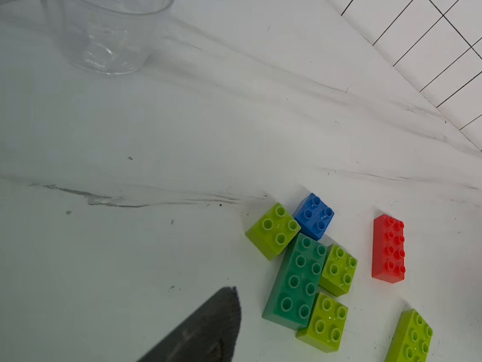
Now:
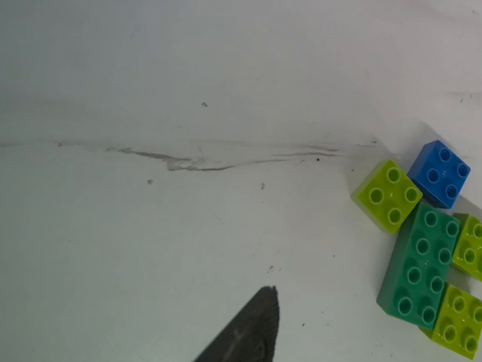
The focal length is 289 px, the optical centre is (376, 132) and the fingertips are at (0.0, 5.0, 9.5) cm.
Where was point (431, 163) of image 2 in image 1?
[306, 206]
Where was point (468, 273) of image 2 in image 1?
[333, 282]
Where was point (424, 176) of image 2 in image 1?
[302, 214]
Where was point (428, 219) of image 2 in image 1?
[305, 242]
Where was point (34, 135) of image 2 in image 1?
out of view
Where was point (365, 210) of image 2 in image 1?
[256, 243]
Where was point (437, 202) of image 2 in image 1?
[311, 233]
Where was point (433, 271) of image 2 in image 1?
[308, 280]
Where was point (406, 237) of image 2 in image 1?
[288, 257]
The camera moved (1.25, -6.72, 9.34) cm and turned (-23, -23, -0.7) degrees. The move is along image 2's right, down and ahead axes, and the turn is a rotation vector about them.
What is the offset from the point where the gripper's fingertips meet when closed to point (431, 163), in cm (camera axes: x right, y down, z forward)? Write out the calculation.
Match in image 1: (306, 206)
Lens distortion: small
With the camera's turn undone = (306, 206) rotated by (23, 23, 0.7) degrees = (425, 86)
Parallax in y = 86 - 163 = -77 px
Pixels from centre = 86 - 132 = -46 px
Depth = (focal length · move down - pixels from centre · move ahead) / parallax = (289 · (-6.72) - (-46) · 9.34) / (-77) = (-1942.08 - (-429.64)) / (-77) = -1512.44 / (-77) = 19.6 cm
Right of the camera = (x - centre x) · depth / focal length = (431 - 376) · 19.6 / 289 = 3.7 cm
Down from the camera = (y - centre y) · depth / focal length = (163 - 132) · 19.6 / 289 = 2.1 cm
From the fingertips = (right, down, depth) - fingertips = (3.7, 2.1, 19.6) - (0.0, 5.0, 9.5) = (3.7, -2.9, 10.1) cm
Would the fingertips close on that exact spot? no
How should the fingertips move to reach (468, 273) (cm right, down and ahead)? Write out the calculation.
Match in image 1: (333, 282)
Lens distortion: small
With the camera's turn undone = (333, 282) rotated by (23, 23, 0.7) degrees = (450, 155)
Parallax in y = 155 - 273 = -118 px
Pixels from centre = 155 - 132 = 23 px
Depth = (focal length · move down - pixels from centre · move ahead) / parallax = (289 · (-6.72) - 23 · 9.34) / (-118) = (-1942.08 - 214.82) / (-118) = -2156.9 / (-118) = 18.3 cm
Right of the camera ≈ 5.8 cm
Down from the camera ≈ 8.3 cm
From the fingertips = (right, down, depth) - fingertips = (5.8, 8.3, 18.3) - (0.0, 5.0, 9.5) = (5.8, 3.3, 8.8) cm
Would the fingertips close on that exact spot? no
